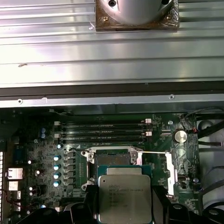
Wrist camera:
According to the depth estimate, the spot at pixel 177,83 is 0.17 m from the camera.
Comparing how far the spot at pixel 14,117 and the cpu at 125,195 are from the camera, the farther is the spot at pixel 14,117.
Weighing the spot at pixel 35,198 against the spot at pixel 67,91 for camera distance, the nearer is the spot at pixel 67,91.
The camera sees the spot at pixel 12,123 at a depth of 0.26 m.
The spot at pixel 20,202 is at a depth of 0.29 m.
